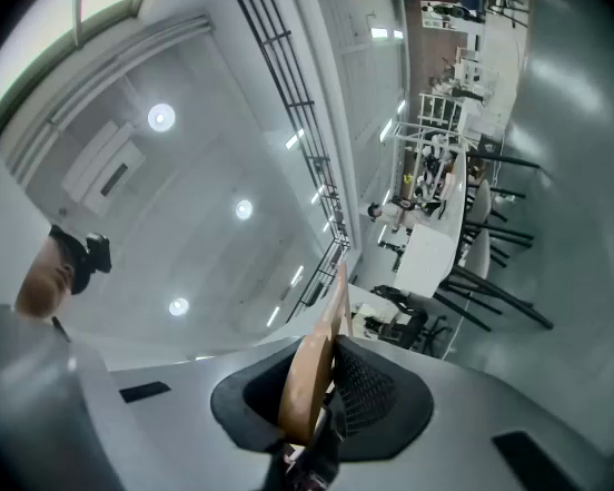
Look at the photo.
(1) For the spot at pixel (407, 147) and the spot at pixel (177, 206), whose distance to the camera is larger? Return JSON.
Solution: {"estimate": "spot at pixel (177, 206)"}
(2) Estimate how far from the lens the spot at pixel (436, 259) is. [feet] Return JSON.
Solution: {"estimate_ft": 2.1}
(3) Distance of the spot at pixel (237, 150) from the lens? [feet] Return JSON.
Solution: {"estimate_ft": 12.3}
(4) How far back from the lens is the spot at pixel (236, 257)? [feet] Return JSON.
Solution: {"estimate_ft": 15.8}
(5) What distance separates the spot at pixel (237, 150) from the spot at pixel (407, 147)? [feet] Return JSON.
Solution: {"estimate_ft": 12.4}
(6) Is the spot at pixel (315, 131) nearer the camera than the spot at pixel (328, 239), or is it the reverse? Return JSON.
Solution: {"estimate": "spot at pixel (315, 131)"}
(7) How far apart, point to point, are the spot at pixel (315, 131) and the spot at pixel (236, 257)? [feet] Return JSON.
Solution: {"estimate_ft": 12.9}
